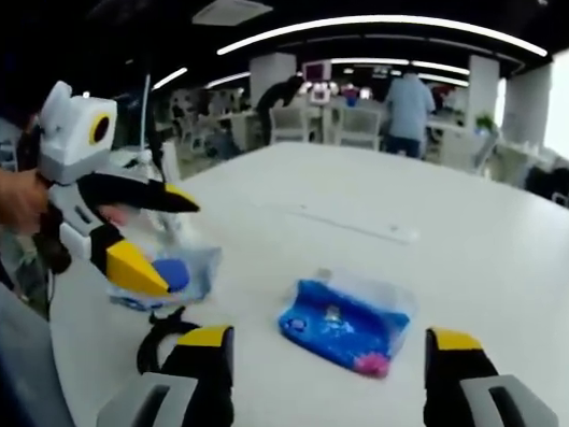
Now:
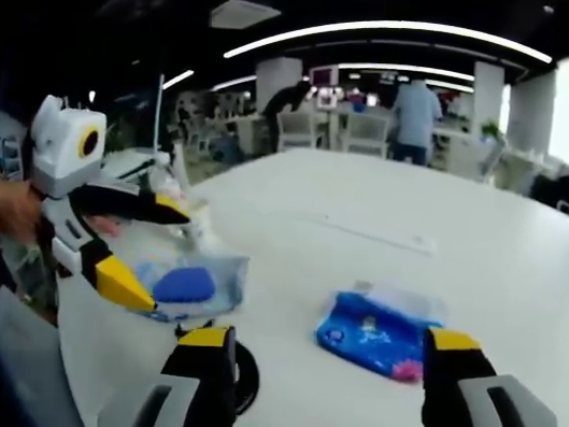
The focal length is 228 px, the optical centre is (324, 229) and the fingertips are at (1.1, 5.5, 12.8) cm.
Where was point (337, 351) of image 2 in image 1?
[297, 340]
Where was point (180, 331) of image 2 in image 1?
[154, 321]
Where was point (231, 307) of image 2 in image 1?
[201, 296]
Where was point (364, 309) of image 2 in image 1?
[326, 298]
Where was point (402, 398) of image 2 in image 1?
[367, 392]
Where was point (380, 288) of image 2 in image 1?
[340, 276]
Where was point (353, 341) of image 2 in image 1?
[315, 331]
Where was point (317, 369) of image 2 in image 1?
[281, 360]
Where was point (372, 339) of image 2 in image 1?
[334, 329]
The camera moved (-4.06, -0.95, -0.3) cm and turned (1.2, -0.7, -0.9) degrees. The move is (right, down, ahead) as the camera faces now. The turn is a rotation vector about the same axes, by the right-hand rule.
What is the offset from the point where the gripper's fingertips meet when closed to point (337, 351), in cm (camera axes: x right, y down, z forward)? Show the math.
Same point in image 1: (297, 340)
Lens distortion: too large to triangulate
Depth by eye ≈ 22.4 cm
Right of the camera ≈ 1.4 cm
Down from the camera ≈ 13.4 cm
Offset = (right, down, depth) - fingertips = (1.4, 13.4, 22.4) - (1.1, 5.5, 12.8) = (0.3, 7.9, 9.6) cm
Between the fingers? no
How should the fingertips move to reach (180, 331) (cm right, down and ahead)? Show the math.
Same point in image 1: (154, 321)
Lens distortion: too large to triangulate
Depth by eye ≈ 22.1 cm
Right of the camera ≈ -18.0 cm
Down from the camera ≈ 12.8 cm
Offset = (right, down, depth) - fingertips = (-18.0, 12.8, 22.1) - (1.1, 5.5, 12.8) = (-19.1, 7.3, 9.3) cm
Between the fingers? no
